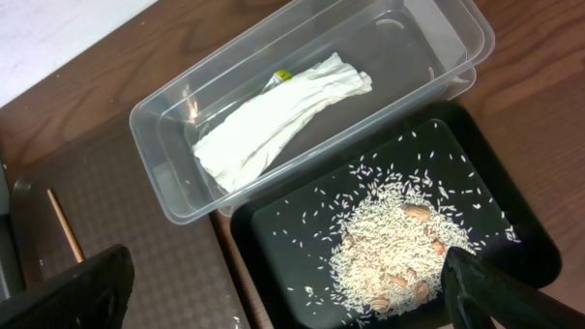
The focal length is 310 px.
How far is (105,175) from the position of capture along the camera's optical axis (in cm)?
43.2

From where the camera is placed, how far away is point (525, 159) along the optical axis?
32.0 cm

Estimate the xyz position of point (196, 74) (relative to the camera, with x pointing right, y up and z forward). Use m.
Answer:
(-0.095, 0.089, 0.308)

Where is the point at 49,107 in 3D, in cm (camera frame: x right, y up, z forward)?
(-37.4, 8.7, 46.7)

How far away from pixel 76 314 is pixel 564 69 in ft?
1.401

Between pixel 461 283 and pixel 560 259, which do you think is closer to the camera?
pixel 461 283

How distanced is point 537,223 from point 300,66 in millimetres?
285

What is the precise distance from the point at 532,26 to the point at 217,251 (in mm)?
427

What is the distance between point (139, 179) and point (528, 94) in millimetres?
467

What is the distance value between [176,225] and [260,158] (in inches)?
5.90

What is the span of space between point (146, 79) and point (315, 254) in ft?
1.069

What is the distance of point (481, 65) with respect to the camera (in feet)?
1.104

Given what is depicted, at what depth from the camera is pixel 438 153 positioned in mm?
337

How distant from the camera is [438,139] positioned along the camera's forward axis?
33.8 cm

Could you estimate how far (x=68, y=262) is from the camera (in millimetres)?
433

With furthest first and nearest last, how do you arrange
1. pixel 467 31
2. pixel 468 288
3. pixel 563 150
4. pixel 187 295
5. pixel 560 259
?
1. pixel 187 295
2. pixel 563 150
3. pixel 560 259
4. pixel 467 31
5. pixel 468 288

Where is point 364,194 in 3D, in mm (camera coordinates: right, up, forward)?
(79, -33, 351)

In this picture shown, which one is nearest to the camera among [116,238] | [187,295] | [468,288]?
[468,288]

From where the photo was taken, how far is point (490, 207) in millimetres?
321

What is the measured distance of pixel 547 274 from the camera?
11.67 inches

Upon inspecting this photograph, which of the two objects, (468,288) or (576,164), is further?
(576,164)

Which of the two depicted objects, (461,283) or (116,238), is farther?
(116,238)

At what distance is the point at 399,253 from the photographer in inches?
13.24
